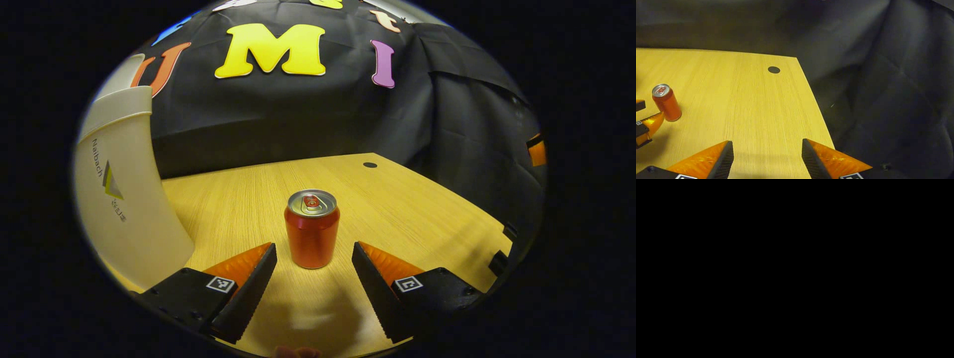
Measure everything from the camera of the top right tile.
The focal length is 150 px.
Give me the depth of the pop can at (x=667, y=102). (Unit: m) From the viewpoint of this photo, the pop can at (x=667, y=102) is 0.275 m away.
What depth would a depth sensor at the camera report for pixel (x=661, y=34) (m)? Pixel (x=661, y=34) appears at a camera distance of 0.456 m.
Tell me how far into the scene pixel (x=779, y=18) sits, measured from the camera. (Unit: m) The depth of pixel (x=779, y=18) is 0.579 m.
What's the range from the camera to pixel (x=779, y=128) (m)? From the viewpoint of this photo, pixel (x=779, y=128) is 0.424 m away.
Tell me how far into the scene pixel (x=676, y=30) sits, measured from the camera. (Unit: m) The camera is separated from pixel (x=676, y=30) by 0.475 m.
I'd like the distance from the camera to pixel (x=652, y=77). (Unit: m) From where the picture was taken, pixel (x=652, y=77) is about 0.394 m away.
